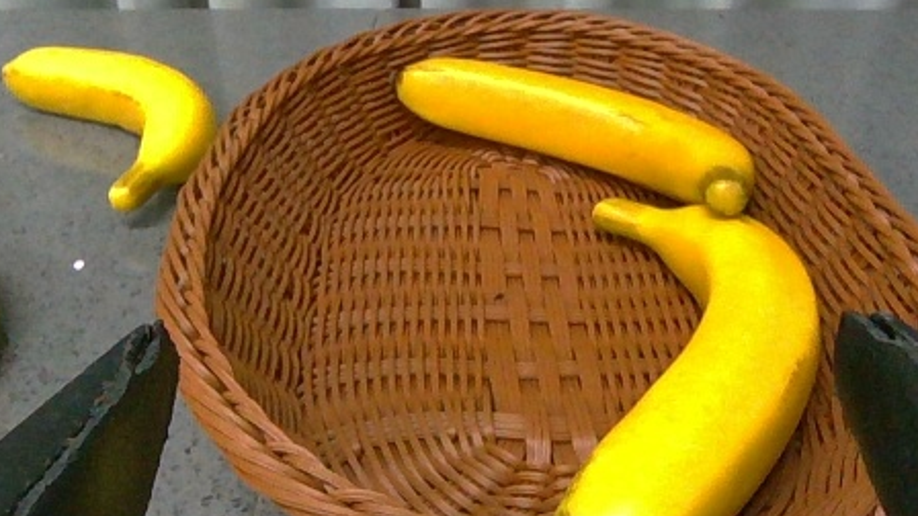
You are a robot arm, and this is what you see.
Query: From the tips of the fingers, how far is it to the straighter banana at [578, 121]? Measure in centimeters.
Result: Estimated at 29.5 centimeters.
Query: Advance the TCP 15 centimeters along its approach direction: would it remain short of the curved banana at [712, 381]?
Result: No
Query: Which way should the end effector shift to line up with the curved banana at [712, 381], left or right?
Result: Confirmed: right.
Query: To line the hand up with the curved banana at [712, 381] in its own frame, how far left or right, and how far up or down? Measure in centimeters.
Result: The sideways and vertical offset from the gripper's axis to the curved banana at [712, 381] is 8.0 centimeters to the right and 11.0 centimeters down.
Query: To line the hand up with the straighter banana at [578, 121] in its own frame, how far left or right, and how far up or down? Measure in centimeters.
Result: It's 6.8 centimeters to the right and 10.9 centimeters down.
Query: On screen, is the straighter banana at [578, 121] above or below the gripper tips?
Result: In the shot, the straighter banana at [578, 121] is above the gripper tips.
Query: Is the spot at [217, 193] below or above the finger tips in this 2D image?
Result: The spot at [217, 193] appears above the finger tips in the 2D image.
